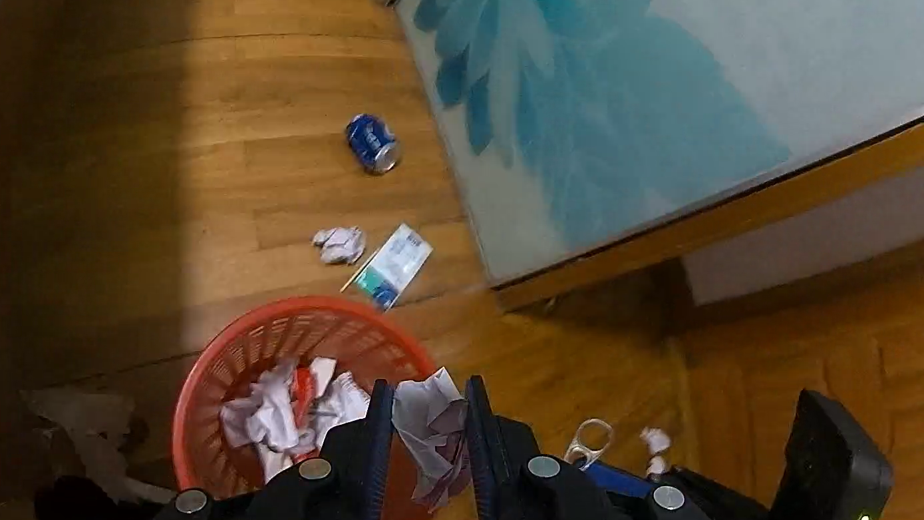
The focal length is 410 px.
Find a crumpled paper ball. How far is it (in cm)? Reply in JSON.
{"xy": [430, 428], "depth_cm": 12.0}
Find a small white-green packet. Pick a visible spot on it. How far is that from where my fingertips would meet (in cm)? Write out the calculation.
Where the fingertips would meet: pixel (423, 402), depth ≈ 13.1 cm
Small white-green packet: pixel (394, 265), depth ≈ 69.8 cm
Forward = object depth - fingertip depth = 69.8 - 13.1 = 56.7 cm
Right of the fingertips ≈ -5.2 cm
Down from the fingertips ≈ -8.7 cm
Distance = sqrt(forward^2 + right^2 + down^2) = sqrt(56.7^2 + (-5.2)^2 + (-8.7)^2) = 57.6 cm
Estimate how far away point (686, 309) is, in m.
1.02
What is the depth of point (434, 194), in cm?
77.1
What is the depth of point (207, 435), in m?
0.42
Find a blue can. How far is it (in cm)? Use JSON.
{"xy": [372, 143], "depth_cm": 67.5}
